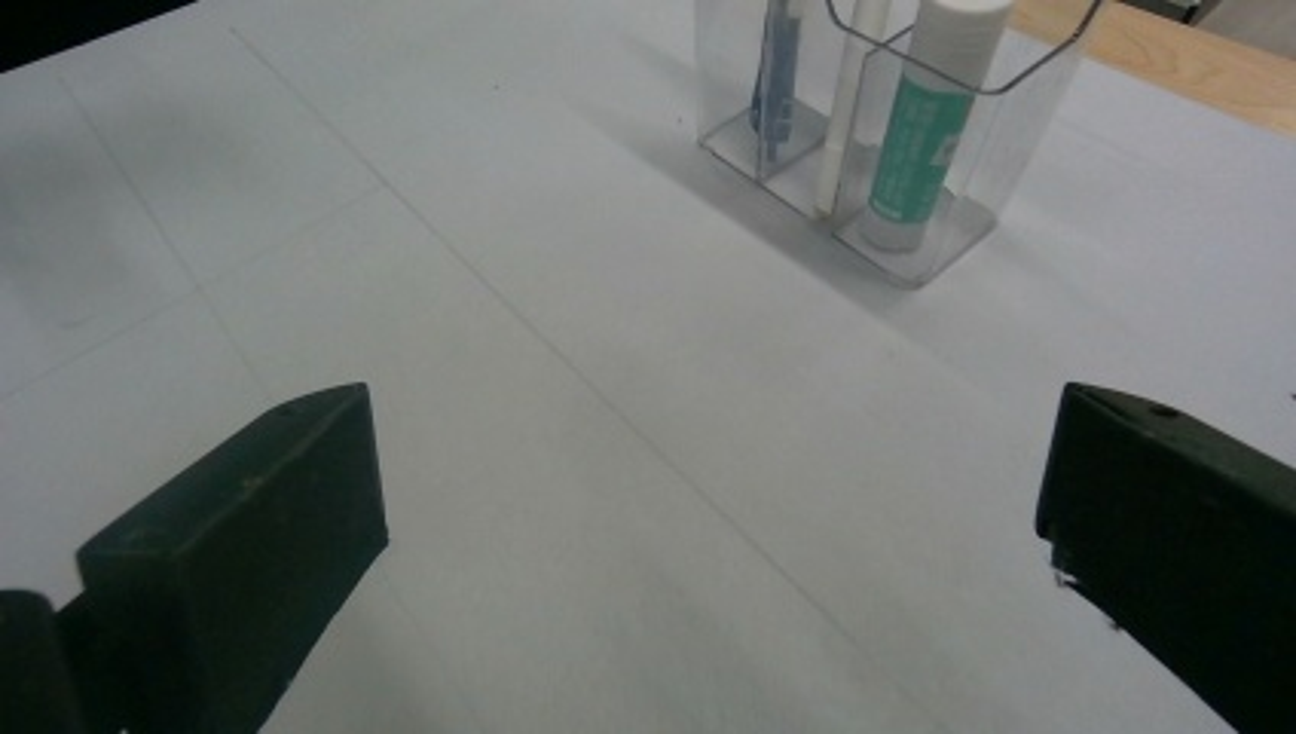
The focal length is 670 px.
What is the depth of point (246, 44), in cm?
39.0
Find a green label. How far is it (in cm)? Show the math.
Pixel: (930, 114)
Edges: (885, 144), (950, 163)
Span in the image = √((950 − 885)² + (163 − 144)²) = 68 px
Real span ≈ 2.2 cm
Depth = focal length × real span / span in the image = 670 × 2.2 / 68 = 21.7 cm
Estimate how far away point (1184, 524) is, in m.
0.068
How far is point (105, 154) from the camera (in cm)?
33.9
